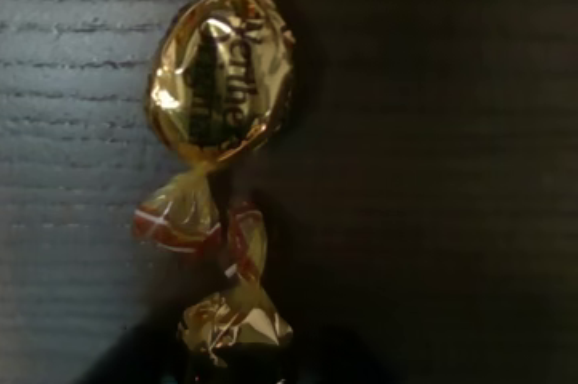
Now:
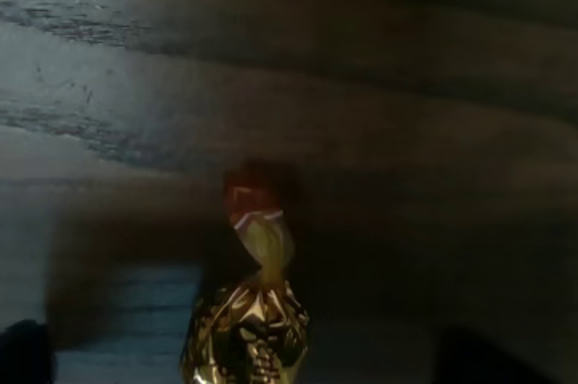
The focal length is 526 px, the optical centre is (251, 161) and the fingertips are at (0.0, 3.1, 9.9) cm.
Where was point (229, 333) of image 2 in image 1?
[198, 28]
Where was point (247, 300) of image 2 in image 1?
out of view
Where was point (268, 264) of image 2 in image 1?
out of view
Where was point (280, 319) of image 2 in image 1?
[259, 17]
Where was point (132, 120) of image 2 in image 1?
out of view
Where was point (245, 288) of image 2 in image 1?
out of view
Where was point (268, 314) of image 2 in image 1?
[245, 15]
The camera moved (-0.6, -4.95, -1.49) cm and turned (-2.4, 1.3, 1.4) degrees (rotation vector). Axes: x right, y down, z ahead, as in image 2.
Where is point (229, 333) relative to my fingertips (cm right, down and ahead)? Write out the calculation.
Match in image 1: (198, 28)
Lens distortion: small
Corrected for the turn = (198, 28) rotated by (2.4, -1.3, -1.4) degrees = (182, 5)
Shift in y = 5 - 333 = -328 px
Pixels from centre = 5 - 161 = -156 px
Depth = (focal length × move down - pixels from centre × move ahead) / shift = (526 × (-4.95) - (-156) × (-1.49)) / (-328) = (-2603.7 - 232.44) / (-328) = -2836.14 / (-328) = 8.6 cm
Right of the camera = (x - centre x) × depth / focal length = (229 - 251) × 8.6 / 526 = -0.4 cm
Down from the camera = (y - centre y) × depth / focal length = (333 - 161) × 8.6 / 526 = 2.8 cm
Offset = (right, down, depth) - fingertips = (-0.4, 2.8, 8.6) - (0.0, 3.1, 9.9) = (-0.4, -0.3, -1.3) cm
Between the fingers? yes
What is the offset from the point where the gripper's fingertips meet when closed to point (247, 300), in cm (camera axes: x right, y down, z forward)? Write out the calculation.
Match in image 1: out of view, so can't triangulate
Depth by eye ≈ 8.9 cm
Right of the camera = (x - centre x) × depth / focal length = (247 - 251) × 8.9 / 526 = -0.1 cm
Down from the camera = (y - centre y) × depth / focal length = (300 - 161) × 8.9 / 526 = 2.4 cm
Offset = (right, down, depth) - fingertips = (-0.1, 2.4, 8.9) - (0.0, 3.1, 9.9) = (-0.1, -0.7, -1.0) cm
Between the fingers? maybe
